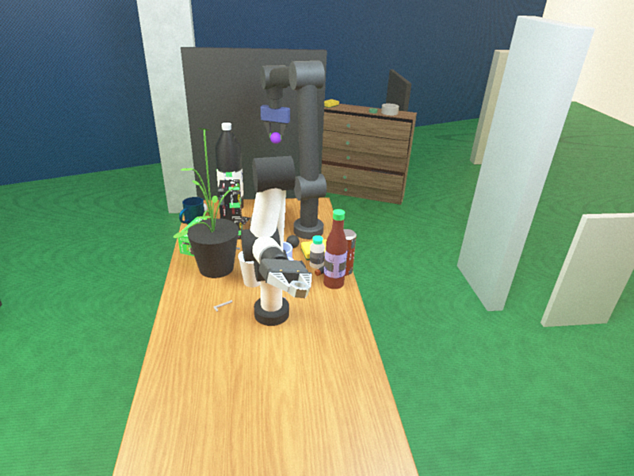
Using depth, how far is the bottle at pixel column 317, row 252 from the nut at pixel column 299, row 289? Answer in a sentence.
The bottle at pixel column 317, row 252 and the nut at pixel column 299, row 289 sit about 0.57 metres from each other.
Using depth, how far is the box at pixel column 231, row 202 from the spot at column 181, row 251? Answer in a sentence.
The box at pixel column 231, row 202 and the spot at column 181, row 251 sit about 0.21 metres from each other.
Using depth, how far is the spot at column 471, row 257 from the spot at column 587, row 40? Answer in a sentence.
The spot at column 471, row 257 and the spot at column 587, row 40 sit about 1.17 metres from each other.
Using depth, how far is the spot at column 173, row 128 from the spot at column 337, row 226? Answer in a sentence.
The spot at column 173, row 128 and the spot at column 337, row 226 sit about 1.96 metres from each other.
Using depth, how far is the spot at column 231, row 301 from the spot at column 232, row 301? Answer in a sentence.
The spot at column 231, row 301 and the spot at column 232, row 301 sit about 0.01 metres from each other.
